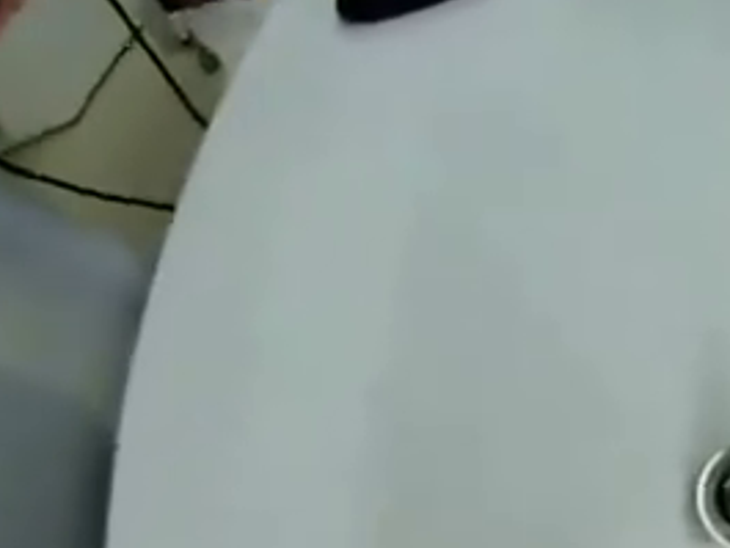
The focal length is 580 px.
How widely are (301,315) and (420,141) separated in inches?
4.10

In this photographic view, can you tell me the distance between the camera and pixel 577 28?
1.022 ft

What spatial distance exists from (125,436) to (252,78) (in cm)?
23.0

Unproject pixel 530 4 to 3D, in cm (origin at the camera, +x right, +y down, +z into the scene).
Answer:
(9.0, -17.6, 33.7)

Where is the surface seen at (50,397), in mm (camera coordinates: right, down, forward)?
(-168, 51, 270)

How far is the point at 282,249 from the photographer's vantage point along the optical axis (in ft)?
0.898

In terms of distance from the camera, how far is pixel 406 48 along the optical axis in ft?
1.106

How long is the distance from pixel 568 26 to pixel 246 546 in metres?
0.318

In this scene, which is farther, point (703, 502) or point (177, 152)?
point (177, 152)

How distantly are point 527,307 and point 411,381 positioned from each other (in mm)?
53

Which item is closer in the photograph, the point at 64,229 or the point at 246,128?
the point at 64,229

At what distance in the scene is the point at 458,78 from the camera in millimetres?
308

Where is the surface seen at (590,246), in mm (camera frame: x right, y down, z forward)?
(91, -13, 227)

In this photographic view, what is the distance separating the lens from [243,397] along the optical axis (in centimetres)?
23.7

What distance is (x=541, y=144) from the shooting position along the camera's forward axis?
0.868ft

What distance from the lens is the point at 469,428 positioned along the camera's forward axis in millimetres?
200

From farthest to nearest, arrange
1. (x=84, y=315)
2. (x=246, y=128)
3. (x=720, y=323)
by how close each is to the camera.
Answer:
1. (x=246, y=128)
2. (x=84, y=315)
3. (x=720, y=323)

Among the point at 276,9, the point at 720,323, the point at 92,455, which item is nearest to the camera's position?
the point at 720,323

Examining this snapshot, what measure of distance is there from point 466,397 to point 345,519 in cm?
6.3

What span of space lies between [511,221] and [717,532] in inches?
5.94

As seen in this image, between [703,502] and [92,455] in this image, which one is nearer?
[703,502]

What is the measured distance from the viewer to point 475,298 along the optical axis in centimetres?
22.9

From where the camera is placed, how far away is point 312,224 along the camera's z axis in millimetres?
276
